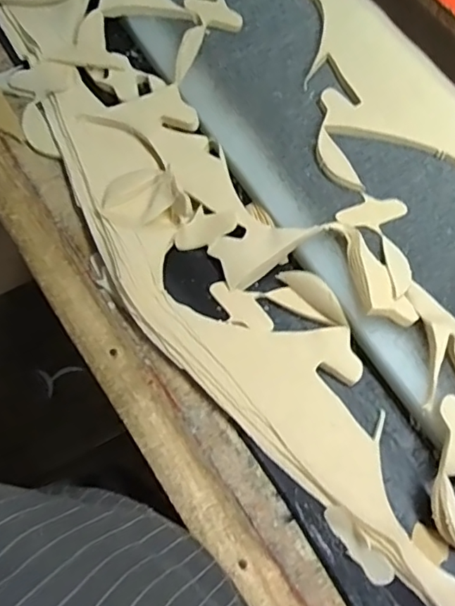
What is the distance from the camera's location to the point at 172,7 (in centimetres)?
64.7

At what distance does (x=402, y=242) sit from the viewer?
524 mm

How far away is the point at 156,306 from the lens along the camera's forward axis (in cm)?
51.3

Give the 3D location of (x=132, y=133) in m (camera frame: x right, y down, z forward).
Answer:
(-0.099, -0.184, 0.599)

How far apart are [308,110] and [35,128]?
30.3cm

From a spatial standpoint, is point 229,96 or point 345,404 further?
point 229,96

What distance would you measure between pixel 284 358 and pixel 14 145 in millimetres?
376

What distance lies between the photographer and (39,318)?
1.470 metres

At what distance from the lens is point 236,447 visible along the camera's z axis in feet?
1.569

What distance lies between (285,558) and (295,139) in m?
0.418

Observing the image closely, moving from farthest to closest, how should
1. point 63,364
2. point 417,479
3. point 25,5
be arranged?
point 63,364 → point 25,5 → point 417,479

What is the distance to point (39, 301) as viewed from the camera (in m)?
1.461

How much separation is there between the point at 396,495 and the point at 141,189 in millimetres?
391

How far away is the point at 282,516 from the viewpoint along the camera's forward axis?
452 mm

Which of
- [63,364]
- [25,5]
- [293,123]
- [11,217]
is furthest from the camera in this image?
[63,364]

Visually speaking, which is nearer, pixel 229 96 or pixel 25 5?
pixel 229 96

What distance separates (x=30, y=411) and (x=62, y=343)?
7.37 inches

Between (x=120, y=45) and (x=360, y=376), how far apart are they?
19.98 inches

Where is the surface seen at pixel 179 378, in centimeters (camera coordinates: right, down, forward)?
(-4.0, 7.0, 50.4)

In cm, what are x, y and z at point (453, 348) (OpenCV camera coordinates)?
(20.8, 4.1, 46.1)

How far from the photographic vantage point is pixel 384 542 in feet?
1.391

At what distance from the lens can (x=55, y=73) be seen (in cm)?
62.9
